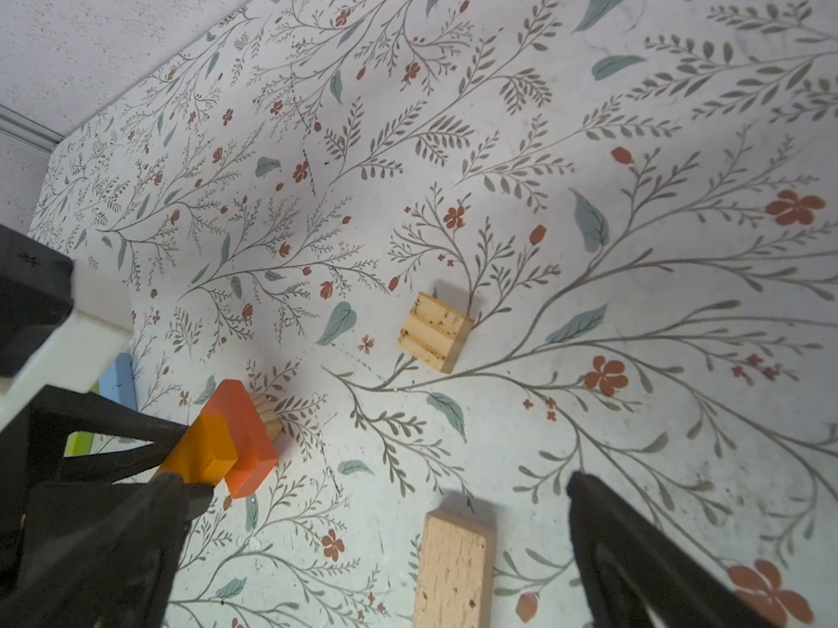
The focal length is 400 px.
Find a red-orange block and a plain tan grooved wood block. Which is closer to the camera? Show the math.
Red-orange block: at (253, 454), depth ≈ 22.6 cm
Plain tan grooved wood block: at (455, 566), depth ≈ 17.0 cm
Compare the depths: 17.0 < 22.6
Answer: plain tan grooved wood block
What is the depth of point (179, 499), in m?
0.092
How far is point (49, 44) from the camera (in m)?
0.549
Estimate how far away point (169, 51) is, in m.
0.554
